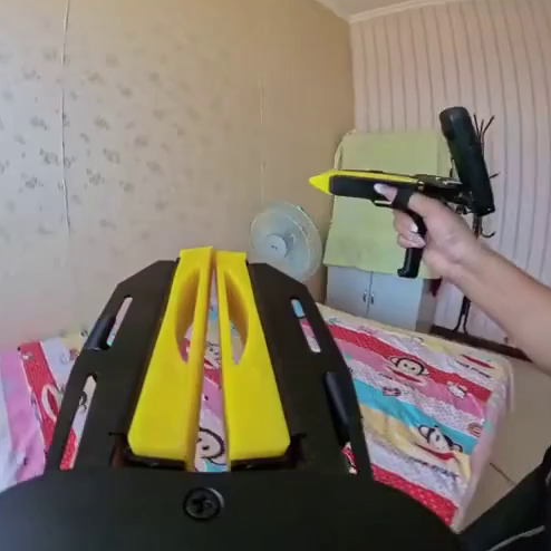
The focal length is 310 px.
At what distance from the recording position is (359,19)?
2.531 metres

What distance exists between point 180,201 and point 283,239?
0.627 meters

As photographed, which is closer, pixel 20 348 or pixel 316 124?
pixel 20 348

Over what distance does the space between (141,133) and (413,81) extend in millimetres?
2408

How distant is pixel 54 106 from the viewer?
107.9 centimetres

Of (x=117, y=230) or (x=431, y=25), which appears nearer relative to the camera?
(x=117, y=230)

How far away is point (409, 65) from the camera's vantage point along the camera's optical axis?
2.380m

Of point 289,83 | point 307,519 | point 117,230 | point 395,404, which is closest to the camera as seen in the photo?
point 307,519

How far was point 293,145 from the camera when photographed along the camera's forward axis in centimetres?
226.6

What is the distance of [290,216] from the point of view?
1606 mm

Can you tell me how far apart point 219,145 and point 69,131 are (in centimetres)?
88.7

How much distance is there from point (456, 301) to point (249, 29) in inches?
100.42

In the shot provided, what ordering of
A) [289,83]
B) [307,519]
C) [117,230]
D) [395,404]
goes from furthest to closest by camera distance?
[289,83], [117,230], [395,404], [307,519]

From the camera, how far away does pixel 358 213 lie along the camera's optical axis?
101.44 inches

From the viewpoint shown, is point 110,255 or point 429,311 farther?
point 429,311

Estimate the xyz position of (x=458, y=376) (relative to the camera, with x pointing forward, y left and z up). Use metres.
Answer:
(1.210, -0.794, -0.425)

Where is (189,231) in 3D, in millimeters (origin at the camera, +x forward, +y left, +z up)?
(1785, 503, 259)

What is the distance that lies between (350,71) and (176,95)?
1952 mm

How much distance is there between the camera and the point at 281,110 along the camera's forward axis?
209.9 cm

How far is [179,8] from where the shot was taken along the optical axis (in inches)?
53.29

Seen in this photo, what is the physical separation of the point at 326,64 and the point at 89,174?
2179mm

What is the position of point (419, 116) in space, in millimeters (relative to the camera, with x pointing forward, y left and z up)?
(2442, -1318, 1350)

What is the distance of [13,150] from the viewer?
100.4 cm
